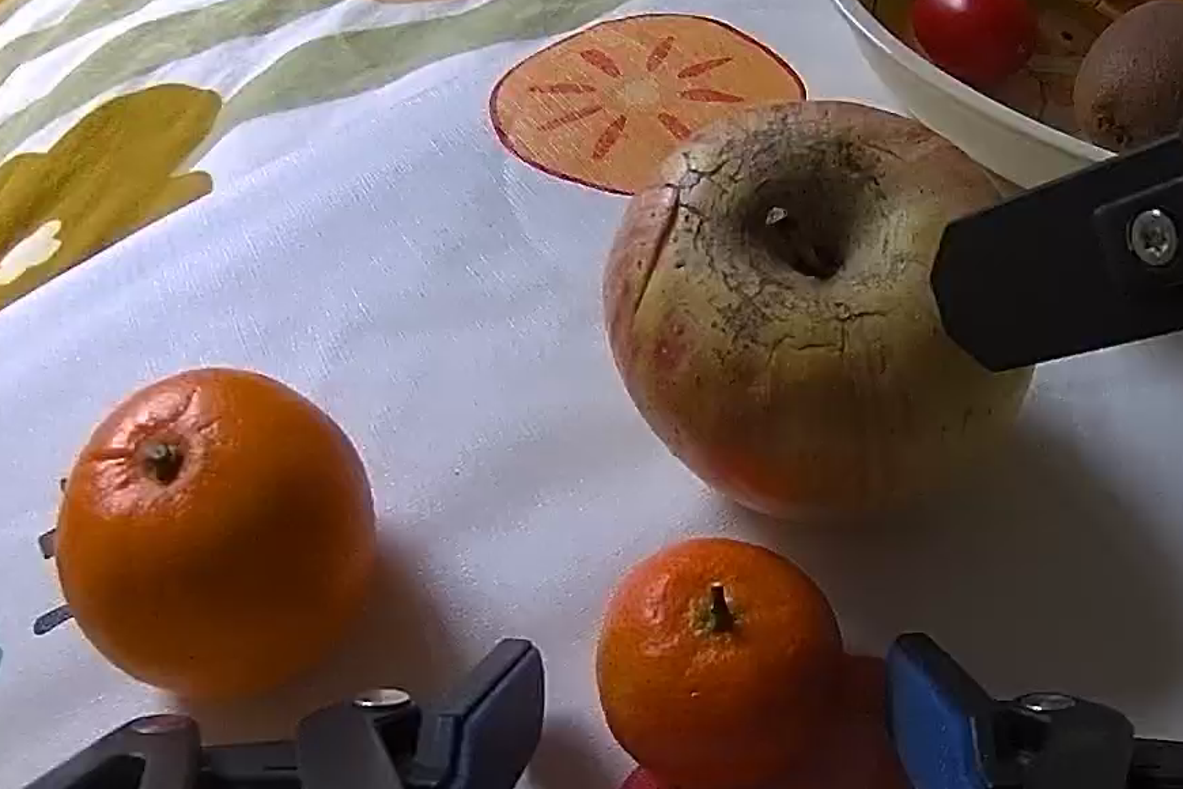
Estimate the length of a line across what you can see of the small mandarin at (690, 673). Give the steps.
Physical size ≈ 3.6 cm
Opposite edges: (600, 702), (838, 626)
Size in pixels = √((838 - 600)² + (702 - 626)²) = 250 px
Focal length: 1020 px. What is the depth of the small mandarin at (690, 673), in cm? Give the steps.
Distance from the camera = focal length × physical size / size in pixels = 1020 × 3.6 / 250 = 14.7 cm
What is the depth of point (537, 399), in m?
0.205
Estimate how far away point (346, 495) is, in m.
0.163
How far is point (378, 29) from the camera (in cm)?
60.4
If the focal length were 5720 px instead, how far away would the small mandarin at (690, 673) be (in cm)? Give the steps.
Distance from the camera = focal length × physical size / size in pixels = 5720 × 3.6 / 250 = 82.4 cm
